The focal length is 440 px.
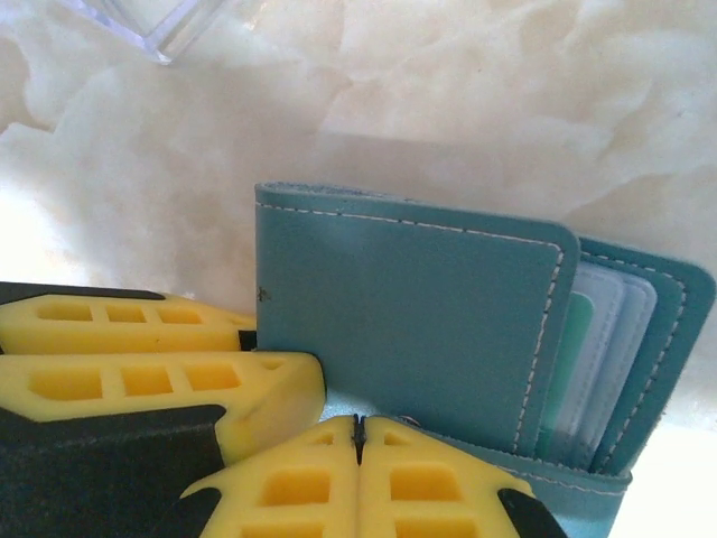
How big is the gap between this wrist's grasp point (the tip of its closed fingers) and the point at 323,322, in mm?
26

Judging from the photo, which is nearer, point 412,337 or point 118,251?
point 412,337

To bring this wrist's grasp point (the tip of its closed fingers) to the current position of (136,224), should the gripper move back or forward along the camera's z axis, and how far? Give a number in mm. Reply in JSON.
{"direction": "forward", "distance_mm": 35}

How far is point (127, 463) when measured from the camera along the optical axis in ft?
0.20

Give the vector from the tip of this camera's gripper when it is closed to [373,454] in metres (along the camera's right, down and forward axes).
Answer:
(0.002, -0.005, -0.021)

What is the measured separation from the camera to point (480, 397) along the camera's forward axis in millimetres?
87

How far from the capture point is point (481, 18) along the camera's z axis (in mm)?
79

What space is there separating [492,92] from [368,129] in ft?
0.09

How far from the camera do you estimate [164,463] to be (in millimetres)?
65

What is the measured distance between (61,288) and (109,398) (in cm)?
5.0

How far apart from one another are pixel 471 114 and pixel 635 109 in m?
0.03

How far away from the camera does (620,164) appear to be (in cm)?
7.9

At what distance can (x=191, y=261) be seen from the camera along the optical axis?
125 mm

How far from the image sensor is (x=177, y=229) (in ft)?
0.40

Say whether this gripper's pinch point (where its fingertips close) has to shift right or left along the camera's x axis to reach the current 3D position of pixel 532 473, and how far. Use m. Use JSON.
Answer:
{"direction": "right", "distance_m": 0.033}

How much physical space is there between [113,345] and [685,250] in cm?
11.4

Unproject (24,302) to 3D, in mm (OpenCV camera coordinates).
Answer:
(-71, 6, 93)

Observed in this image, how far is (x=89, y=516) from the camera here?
0.197 feet

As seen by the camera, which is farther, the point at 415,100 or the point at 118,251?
the point at 118,251

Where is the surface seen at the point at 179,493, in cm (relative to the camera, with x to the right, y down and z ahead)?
(-2.8, 3.4, 6.7)

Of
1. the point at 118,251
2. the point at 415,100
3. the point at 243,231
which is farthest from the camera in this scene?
the point at 118,251

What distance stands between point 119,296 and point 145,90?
0.05 metres

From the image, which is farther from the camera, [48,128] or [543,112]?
[48,128]

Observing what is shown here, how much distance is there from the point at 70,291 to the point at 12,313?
0.054ft

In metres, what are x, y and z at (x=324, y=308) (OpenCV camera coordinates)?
(-0.007, 0.007, 0.095)

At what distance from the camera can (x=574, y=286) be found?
0.265ft

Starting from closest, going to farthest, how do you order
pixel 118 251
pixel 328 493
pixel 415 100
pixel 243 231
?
pixel 328 493 → pixel 415 100 → pixel 243 231 → pixel 118 251
